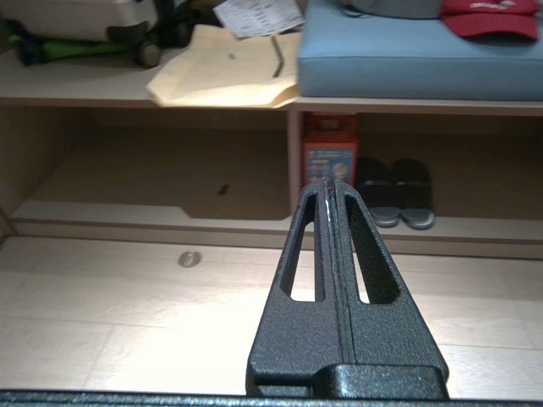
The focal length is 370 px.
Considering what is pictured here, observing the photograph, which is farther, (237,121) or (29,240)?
(237,121)

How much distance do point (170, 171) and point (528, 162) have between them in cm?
111.7

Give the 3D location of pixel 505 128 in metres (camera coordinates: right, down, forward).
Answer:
(0.796, -0.257, 1.192)

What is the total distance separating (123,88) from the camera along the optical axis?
79.7 centimetres

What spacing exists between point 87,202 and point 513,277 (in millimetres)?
1162

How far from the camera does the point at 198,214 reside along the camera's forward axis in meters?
1.02

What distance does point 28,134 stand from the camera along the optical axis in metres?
1.11

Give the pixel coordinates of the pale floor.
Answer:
(103,306)

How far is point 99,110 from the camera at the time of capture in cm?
134.7

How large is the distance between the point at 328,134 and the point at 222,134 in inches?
19.71

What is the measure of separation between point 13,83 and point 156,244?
49.0 centimetres

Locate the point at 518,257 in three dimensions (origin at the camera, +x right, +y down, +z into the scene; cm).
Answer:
(64.4, 14.0, 90.7)

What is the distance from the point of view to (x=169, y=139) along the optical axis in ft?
4.27

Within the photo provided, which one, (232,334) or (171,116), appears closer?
(232,334)

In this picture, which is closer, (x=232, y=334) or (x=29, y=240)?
(x=232, y=334)

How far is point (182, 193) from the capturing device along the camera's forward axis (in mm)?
1087

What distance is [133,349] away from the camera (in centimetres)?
81.2

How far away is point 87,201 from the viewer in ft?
3.57
